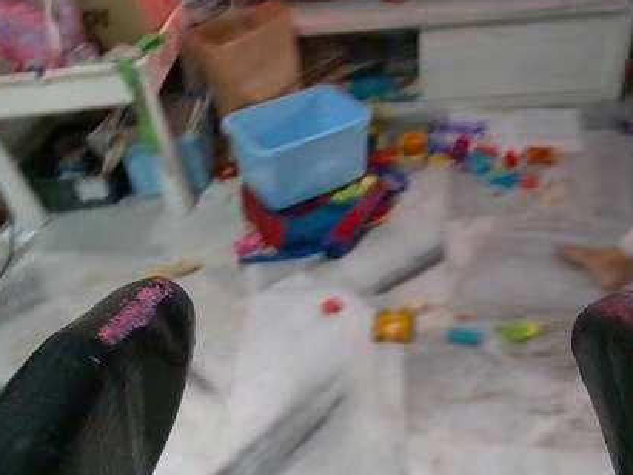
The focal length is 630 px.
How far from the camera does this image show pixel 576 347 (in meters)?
0.10

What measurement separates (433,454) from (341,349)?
11.37 inches

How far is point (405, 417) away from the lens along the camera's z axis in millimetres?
1076

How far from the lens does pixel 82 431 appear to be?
6.4 cm

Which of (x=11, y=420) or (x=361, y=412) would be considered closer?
(x=11, y=420)

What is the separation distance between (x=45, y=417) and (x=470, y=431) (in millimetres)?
1064

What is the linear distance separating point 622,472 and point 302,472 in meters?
1.00

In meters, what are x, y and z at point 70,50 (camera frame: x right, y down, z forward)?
(-0.554, -0.420, 1.440)

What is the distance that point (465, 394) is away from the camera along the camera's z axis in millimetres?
1097

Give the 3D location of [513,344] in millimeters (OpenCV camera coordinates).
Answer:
(376, 204, 1168)

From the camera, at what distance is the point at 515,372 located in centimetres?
111.8

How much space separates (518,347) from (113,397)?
3.864 feet

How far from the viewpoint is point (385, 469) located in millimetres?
1003

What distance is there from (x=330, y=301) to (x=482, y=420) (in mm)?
417

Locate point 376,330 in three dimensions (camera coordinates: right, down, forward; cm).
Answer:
(12.0, 18.7, 123.2)

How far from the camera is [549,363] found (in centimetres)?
112.5

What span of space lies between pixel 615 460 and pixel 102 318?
77 mm

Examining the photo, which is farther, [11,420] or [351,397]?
[351,397]

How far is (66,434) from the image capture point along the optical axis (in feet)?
0.20

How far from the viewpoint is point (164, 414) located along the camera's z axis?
8.8cm
